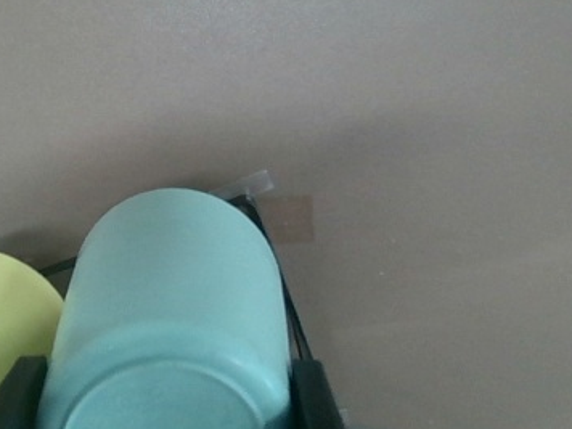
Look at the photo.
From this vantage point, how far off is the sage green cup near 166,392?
4.9 inches.
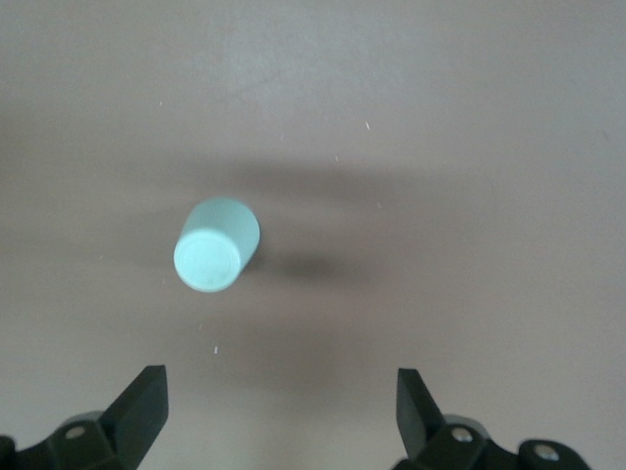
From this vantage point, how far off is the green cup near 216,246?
12.6 inches.
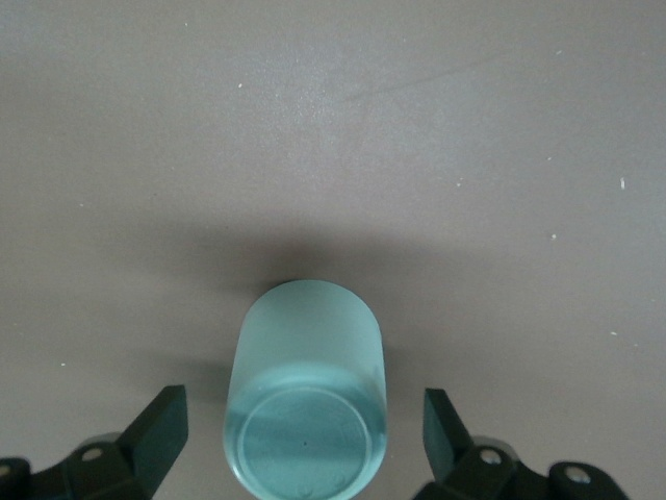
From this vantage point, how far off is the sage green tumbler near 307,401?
5.0 inches.
